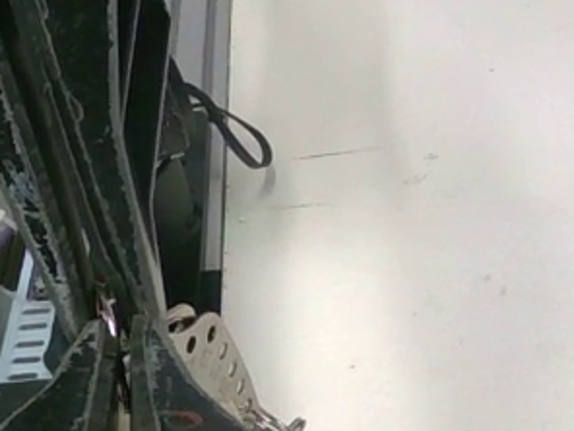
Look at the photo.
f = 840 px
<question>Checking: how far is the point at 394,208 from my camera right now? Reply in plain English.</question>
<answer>The distance between the camera and the point at 394,208 comes out to 49.6 cm.</answer>
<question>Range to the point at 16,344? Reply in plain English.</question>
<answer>From the lens, the point at 16,344 is about 46.4 cm away.</answer>
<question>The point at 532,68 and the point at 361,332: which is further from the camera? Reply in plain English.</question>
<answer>Between the point at 532,68 and the point at 361,332, the object deeper in the scene is the point at 532,68.</answer>
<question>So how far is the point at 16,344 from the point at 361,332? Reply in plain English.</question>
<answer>The direct distance between the point at 16,344 and the point at 361,332 works out to 19.4 cm.</answer>
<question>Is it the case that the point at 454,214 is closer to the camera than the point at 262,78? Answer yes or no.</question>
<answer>Yes</answer>
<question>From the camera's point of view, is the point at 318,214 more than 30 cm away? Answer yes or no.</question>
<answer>Yes</answer>
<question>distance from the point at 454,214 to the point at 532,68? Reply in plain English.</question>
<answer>In the real scene, the point at 454,214 and the point at 532,68 are separated by 13.1 cm, point to point.</answer>
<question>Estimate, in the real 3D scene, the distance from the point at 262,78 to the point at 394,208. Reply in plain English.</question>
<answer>The point at 262,78 and the point at 394,208 sit about 15.6 cm from each other.</answer>
